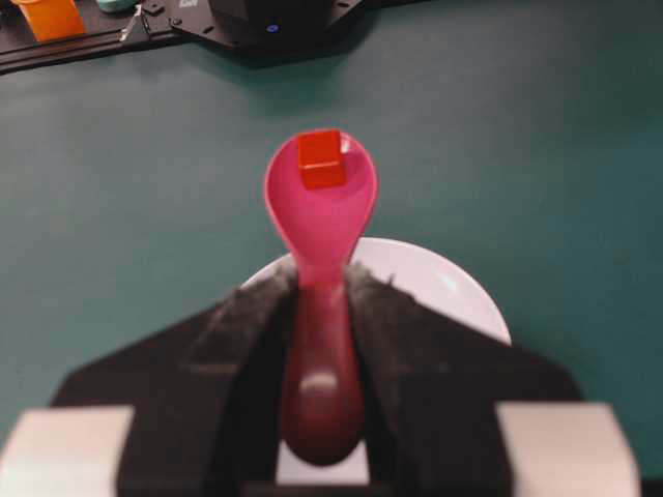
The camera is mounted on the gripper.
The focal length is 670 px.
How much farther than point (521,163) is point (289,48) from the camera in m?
about 0.128 m
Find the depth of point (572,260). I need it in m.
about 0.440 m
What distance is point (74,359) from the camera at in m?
about 0.433 m
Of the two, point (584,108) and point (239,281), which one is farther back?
point (584,108)
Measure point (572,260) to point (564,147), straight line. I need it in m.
about 0.114 m
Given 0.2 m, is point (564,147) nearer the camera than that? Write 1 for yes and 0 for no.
0
